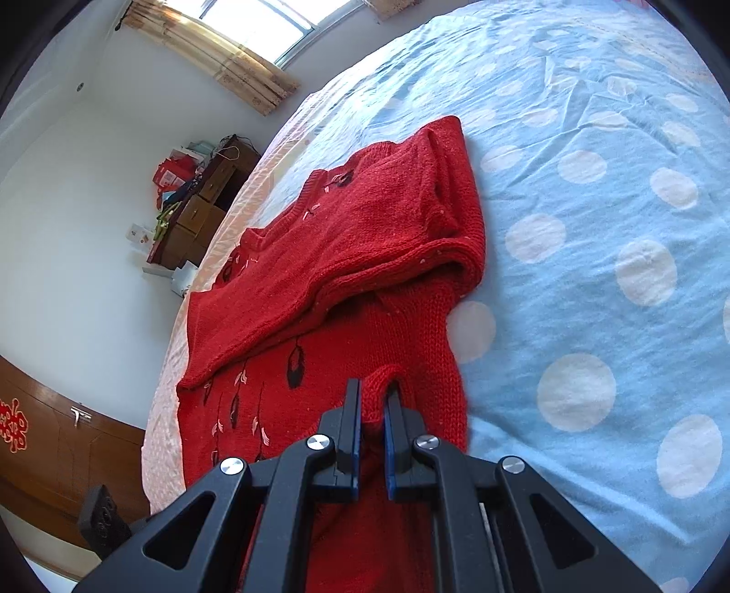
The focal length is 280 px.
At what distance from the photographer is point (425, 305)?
0.123 meters

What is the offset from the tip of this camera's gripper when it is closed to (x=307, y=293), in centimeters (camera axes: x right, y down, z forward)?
(-3.5, -4.8, 2.7)

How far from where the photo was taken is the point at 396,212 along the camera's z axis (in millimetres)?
148

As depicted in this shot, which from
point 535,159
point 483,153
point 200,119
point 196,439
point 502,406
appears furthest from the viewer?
point 200,119

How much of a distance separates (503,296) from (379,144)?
186 mm

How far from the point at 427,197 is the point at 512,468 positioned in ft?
0.382

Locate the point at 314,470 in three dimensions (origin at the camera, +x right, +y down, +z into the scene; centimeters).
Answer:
(-1.5, 4.4, 6.9)

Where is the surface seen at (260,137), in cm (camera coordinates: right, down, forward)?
(-89.6, -146.4, 187.6)

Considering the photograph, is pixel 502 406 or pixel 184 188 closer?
pixel 502 406

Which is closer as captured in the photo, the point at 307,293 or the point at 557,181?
the point at 557,181

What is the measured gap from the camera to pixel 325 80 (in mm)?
1462

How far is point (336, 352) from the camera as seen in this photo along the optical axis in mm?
145

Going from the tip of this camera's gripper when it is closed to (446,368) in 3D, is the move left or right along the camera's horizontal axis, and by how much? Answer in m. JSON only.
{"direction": "right", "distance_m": 0.030}

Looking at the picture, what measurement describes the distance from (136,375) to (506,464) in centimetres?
207.2

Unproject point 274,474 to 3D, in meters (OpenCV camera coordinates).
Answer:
(-0.025, 0.043, 0.063)

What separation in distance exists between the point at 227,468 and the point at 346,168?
266 millimetres

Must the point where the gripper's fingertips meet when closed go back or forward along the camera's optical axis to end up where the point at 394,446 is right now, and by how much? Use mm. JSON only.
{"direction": "back", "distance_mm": 52}

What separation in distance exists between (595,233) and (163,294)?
222.8cm

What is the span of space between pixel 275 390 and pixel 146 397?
6.339 feet

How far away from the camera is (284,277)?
0.205 meters

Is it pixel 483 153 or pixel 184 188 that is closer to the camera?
pixel 483 153

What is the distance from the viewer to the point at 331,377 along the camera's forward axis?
0.141 meters

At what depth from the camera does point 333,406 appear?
131 millimetres

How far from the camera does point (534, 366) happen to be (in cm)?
8.7

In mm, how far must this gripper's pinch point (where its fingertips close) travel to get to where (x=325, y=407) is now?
25

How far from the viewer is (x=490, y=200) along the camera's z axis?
0.438 feet

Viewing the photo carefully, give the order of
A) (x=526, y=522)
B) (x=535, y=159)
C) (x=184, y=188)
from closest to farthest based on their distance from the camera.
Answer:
1. (x=526, y=522)
2. (x=535, y=159)
3. (x=184, y=188)
